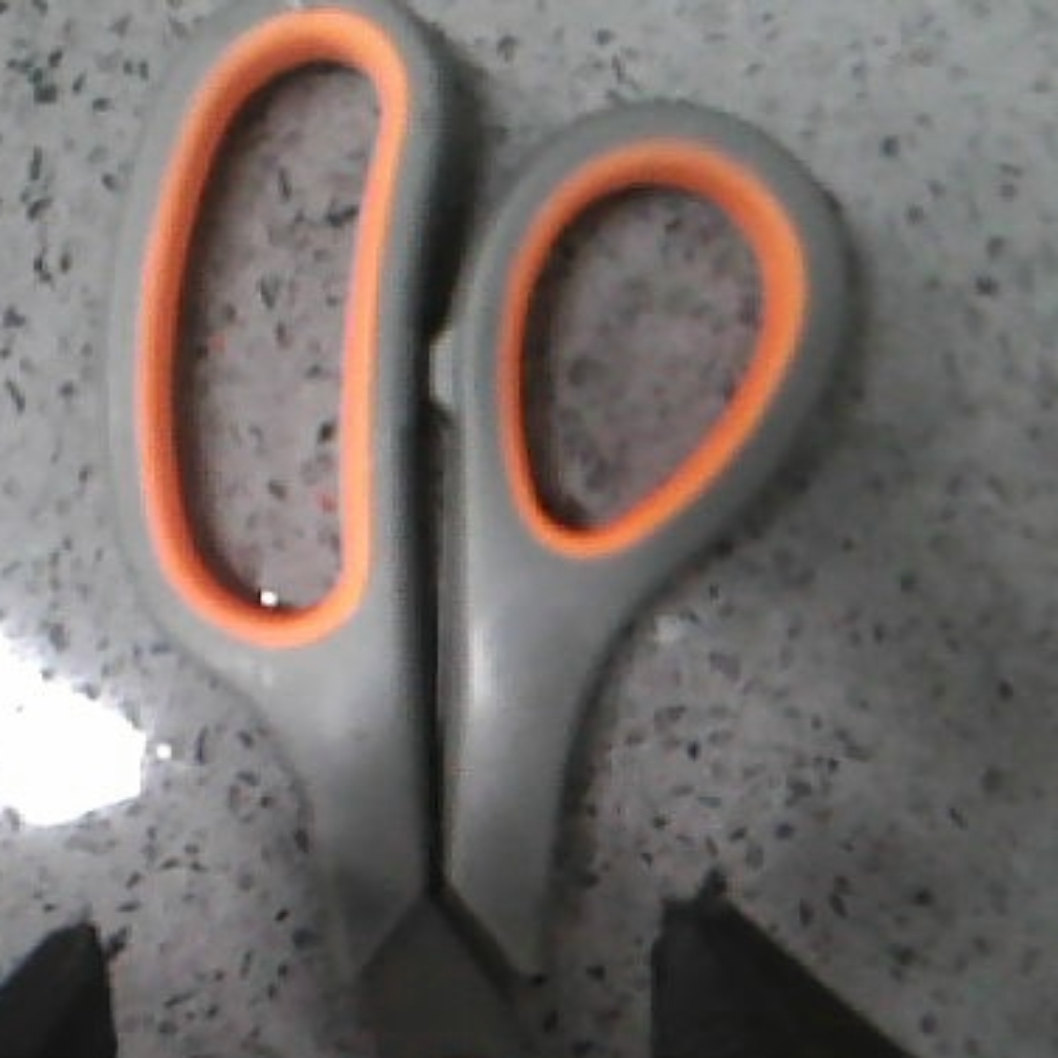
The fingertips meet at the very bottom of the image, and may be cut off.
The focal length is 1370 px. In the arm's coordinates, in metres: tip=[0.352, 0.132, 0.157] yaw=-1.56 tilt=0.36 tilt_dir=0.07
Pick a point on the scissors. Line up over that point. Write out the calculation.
Scissors: pixel (419, 700)
Going straight down, the gripper lands at: (406, 933)
Gap right in the image ~ 0.002 m
Gap up in the image ~ 0.025 m
Image right, in the arm's axes = (cos(yaw), sin(yaw)) = (cos(-1.56), sin(-1.56)) = (0.011, -1.000)
Image up, in the arm's axes = (-sin(yaw), cos(yaw)) = (1.000, 0.011)
Move = gap right * image right + gap up * image up = 0.002 * (0.011, -1.000) + 0.025 * (1.000, 0.011) = (0.025, -0.002) m
Goal = tip + move = (0.352, 0.132) + (0.025, -0.002) = (0.377, 0.130) m
Length of the move = sqrt(0.025**2 + (-0.002)**2) = 0.025 m
Already lined up (within 0.02 m)? 0.025 >= 0.02, so no
